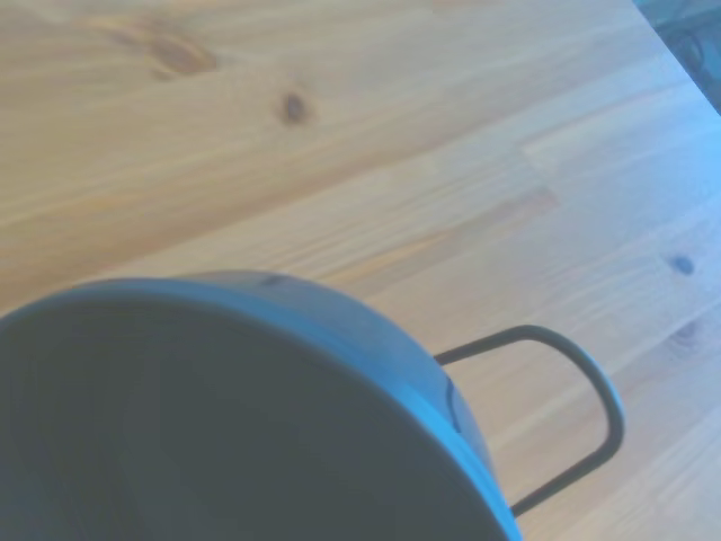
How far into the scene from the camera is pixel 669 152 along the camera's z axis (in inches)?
18.25

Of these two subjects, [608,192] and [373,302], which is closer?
[373,302]

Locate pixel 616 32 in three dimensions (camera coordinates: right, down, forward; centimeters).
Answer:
(18.5, -17.4, 50.3)

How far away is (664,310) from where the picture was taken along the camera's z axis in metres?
0.40

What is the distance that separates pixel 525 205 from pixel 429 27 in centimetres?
13.2

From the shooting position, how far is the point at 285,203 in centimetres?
34.9

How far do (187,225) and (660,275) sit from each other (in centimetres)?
27.5

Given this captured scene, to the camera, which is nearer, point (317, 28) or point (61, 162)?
point (61, 162)

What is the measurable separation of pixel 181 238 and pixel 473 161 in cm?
17.6

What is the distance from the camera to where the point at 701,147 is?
477 millimetres

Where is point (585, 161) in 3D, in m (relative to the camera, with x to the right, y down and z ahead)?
(0.141, -0.070, 0.433)

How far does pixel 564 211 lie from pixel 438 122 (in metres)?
0.09

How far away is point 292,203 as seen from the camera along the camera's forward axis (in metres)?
0.35

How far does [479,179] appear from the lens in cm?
39.8

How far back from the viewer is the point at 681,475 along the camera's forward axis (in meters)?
0.36

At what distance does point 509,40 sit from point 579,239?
0.15 metres

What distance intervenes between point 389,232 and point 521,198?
90mm

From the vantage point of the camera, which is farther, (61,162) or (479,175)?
(479,175)

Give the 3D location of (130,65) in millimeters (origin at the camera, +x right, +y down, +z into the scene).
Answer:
(-115, -106, 353)

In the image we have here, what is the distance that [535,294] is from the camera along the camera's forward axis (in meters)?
0.38

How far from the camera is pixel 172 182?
0.33 metres
